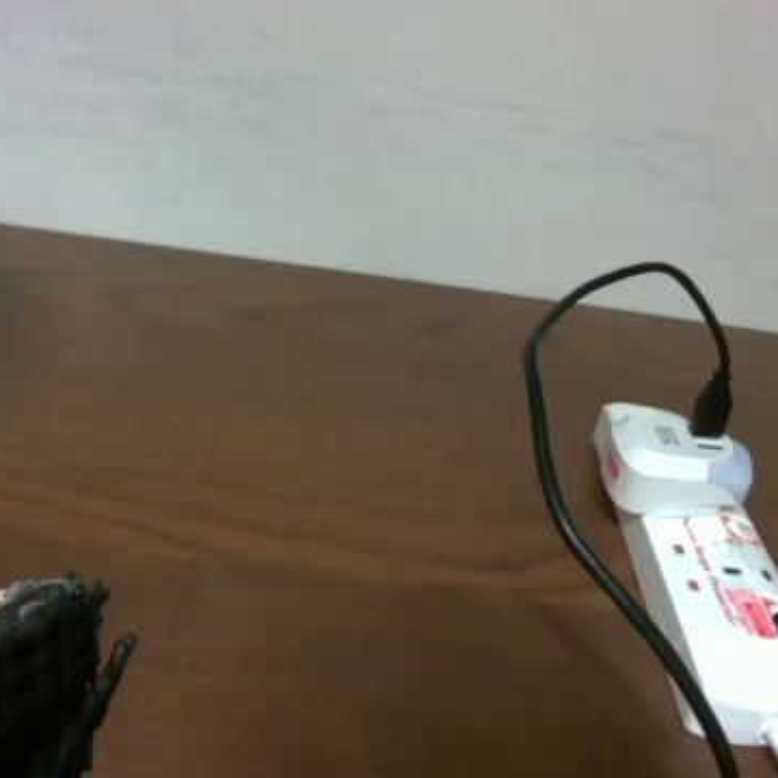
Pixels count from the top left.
[request] How far off is the plug seen at (x=714, y=400) from whoever took this picture?
[reply] About 34.3 centimeters
[request] Say whether the arm needs to shift left or right to align with the plug seen at (x=714, y=400).
[reply] Right
